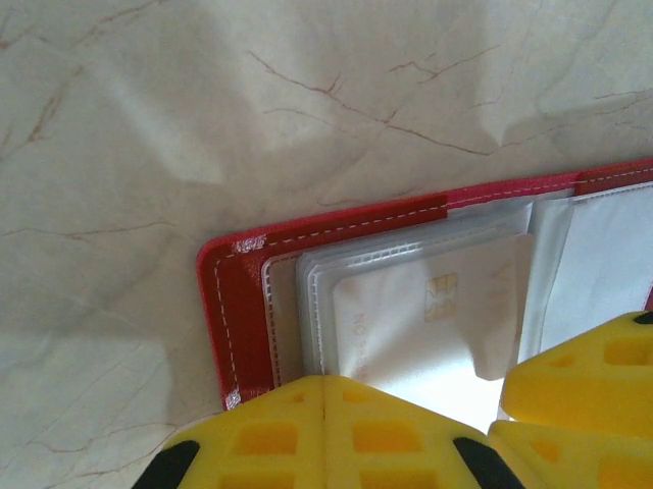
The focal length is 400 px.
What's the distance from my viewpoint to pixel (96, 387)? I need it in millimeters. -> I'd say 80 mm.
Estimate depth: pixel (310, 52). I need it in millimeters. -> It's 71 mm away.
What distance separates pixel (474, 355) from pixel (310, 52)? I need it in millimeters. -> Roughly 87 mm.
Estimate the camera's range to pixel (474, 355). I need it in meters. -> Depth: 0.109 m.
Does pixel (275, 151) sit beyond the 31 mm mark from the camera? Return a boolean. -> true
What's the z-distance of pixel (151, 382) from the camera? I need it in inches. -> Roughly 3.3 in.
